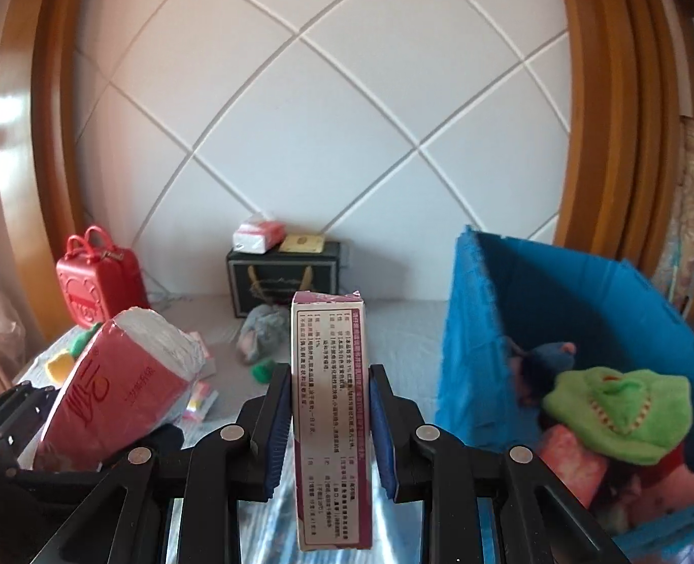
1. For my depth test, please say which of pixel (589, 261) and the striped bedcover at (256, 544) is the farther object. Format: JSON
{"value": "pixel (589, 261)"}
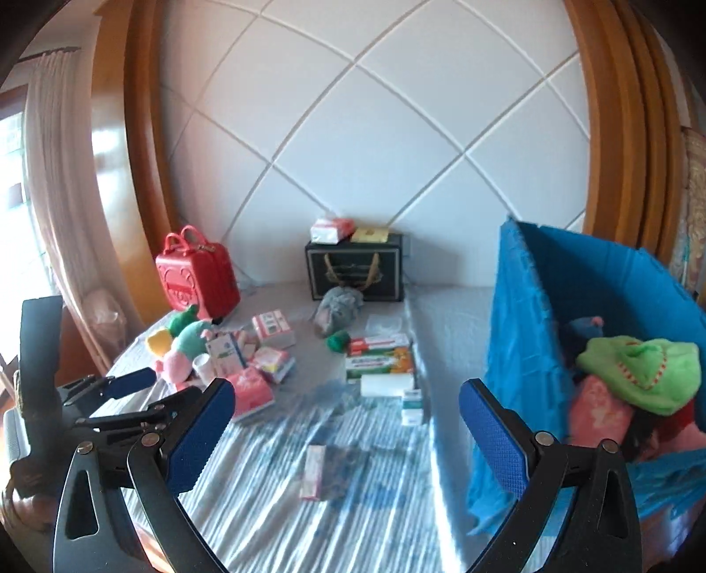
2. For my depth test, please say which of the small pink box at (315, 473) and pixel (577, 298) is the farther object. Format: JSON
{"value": "pixel (577, 298)"}
